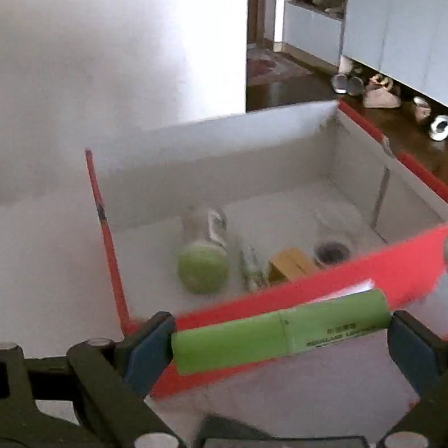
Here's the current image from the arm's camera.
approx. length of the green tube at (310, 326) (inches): 3
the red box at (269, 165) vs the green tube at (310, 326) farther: red box
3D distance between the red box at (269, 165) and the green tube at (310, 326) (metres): 0.33
